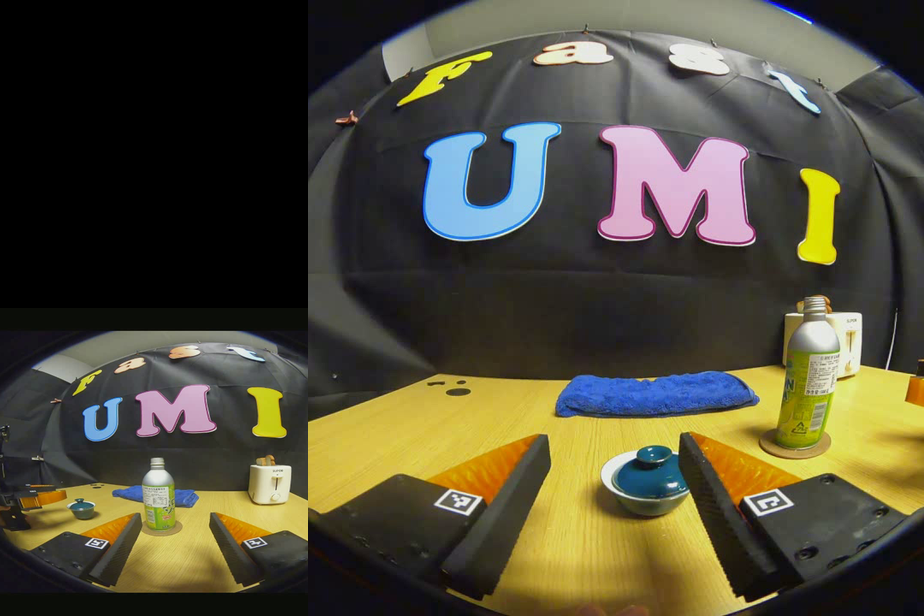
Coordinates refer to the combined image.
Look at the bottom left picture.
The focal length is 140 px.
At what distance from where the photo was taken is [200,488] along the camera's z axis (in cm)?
56.5

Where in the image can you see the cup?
(81, 509)

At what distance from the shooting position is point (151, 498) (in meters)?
0.256

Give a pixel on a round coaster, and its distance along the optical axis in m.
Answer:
(164, 533), 0.244 m

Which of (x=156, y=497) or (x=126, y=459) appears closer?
(x=156, y=497)

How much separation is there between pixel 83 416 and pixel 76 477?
428 millimetres

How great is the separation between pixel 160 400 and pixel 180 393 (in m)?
0.095

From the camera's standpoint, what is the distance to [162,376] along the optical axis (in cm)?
55.3

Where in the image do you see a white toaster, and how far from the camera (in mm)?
(269, 483), 286 mm

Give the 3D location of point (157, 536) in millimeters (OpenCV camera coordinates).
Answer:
(0, 168, 234)

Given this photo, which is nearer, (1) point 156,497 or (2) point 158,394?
(1) point 156,497

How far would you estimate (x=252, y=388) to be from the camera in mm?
395

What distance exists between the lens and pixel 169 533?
0.242 meters

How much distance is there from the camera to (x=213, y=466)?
52.8 cm

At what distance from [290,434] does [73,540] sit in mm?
727

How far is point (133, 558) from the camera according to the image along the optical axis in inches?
6.37

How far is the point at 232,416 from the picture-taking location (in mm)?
460

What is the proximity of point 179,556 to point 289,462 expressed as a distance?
1.997ft

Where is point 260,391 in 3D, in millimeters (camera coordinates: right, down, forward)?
(442, -364, 381)

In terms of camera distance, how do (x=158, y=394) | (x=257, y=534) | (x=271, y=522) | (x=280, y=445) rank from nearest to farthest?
(x=257, y=534) → (x=271, y=522) → (x=280, y=445) → (x=158, y=394)
